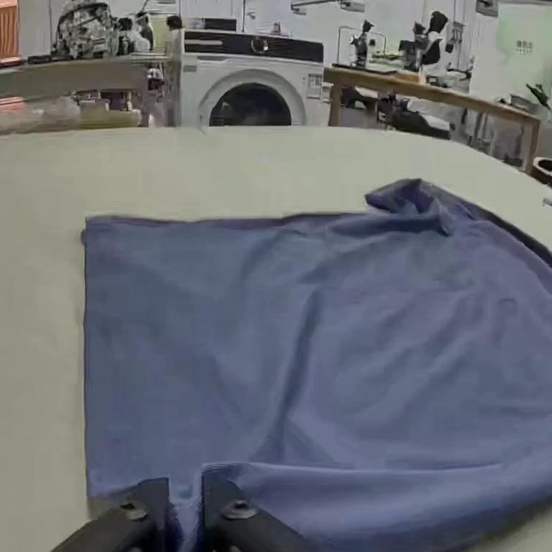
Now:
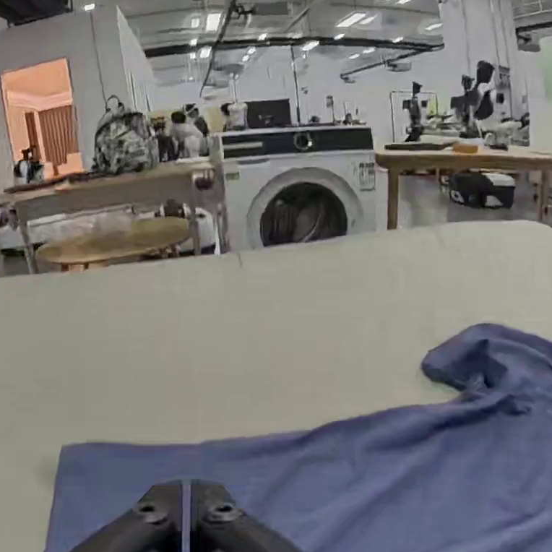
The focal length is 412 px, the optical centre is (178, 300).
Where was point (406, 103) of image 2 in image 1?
[354, 40]
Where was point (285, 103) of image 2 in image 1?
[231, 23]
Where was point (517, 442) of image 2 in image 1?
[445, 247]
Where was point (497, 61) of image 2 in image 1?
[452, 16]
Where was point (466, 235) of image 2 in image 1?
[402, 136]
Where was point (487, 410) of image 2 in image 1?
[420, 223]
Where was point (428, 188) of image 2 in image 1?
[364, 122]
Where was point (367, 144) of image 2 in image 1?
[318, 58]
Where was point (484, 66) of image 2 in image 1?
[438, 17]
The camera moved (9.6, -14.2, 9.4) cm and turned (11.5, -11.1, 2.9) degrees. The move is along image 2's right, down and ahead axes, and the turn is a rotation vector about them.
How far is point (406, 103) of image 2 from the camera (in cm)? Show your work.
In image 1: (354, 40)
Lens distortion: too large to triangulate
Depth ≈ 556.7 cm
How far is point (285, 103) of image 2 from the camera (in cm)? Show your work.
In image 1: (231, 23)
Lens distortion: too large to triangulate
Depth ≈ 735.5 cm
